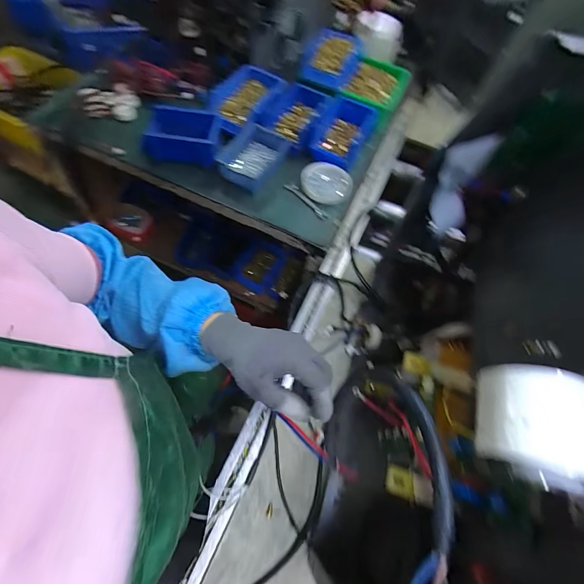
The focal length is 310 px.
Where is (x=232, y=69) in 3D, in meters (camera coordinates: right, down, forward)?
(-0.155, -0.577, 0.814)

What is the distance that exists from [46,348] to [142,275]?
0.585ft

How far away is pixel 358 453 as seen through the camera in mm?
465

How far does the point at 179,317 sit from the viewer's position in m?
0.32

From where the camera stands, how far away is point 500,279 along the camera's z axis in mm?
479

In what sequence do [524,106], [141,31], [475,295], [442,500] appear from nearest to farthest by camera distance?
1. [442,500]
2. [524,106]
3. [475,295]
4. [141,31]

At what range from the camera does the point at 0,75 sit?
4.689ft

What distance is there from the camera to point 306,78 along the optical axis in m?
0.80

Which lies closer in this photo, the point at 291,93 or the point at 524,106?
the point at 524,106

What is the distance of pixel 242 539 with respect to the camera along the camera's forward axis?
1.412 ft

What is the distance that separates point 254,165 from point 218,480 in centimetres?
63.1

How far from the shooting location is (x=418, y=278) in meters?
0.54

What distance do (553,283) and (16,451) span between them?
1.947ft

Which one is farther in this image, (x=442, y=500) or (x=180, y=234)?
(x=180, y=234)

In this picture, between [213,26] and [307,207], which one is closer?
[307,207]

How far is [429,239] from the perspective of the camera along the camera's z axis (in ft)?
1.61

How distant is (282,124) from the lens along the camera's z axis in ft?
2.52

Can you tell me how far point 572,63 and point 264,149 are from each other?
59.3 cm

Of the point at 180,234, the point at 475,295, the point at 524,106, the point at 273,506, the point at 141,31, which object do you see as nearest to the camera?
the point at 524,106

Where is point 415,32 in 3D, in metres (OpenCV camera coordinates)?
(0.431, -0.907, 1.098)

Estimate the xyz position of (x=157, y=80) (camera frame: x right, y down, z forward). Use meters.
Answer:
(-0.325, -0.511, 0.758)

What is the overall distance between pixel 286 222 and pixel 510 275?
41.1 centimetres

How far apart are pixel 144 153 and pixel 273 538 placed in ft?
2.45
